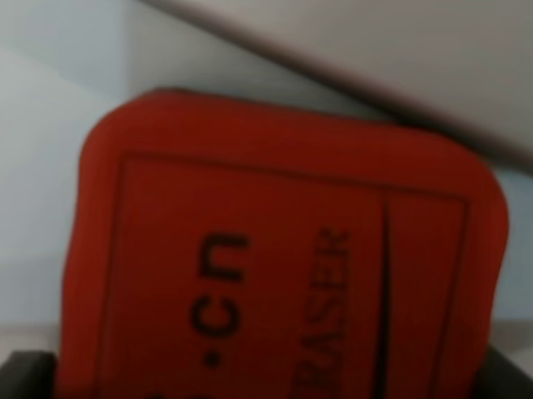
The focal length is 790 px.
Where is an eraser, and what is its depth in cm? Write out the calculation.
Location: (278, 301)
Endpoints: (63, 286), (487, 340)
Span in pixels = sqrt((487 - 63)^2 + (340 - 286)^2) = 427 px
Real span ≈ 5.5 cm
Depth = focal length * real span / span in pixels = 790 * 5.5 / 427 = 10.2 cm
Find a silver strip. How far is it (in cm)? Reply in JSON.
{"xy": [357, 80], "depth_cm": 11.9}
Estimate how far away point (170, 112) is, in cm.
10.2
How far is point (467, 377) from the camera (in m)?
0.10
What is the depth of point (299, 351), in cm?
10.2
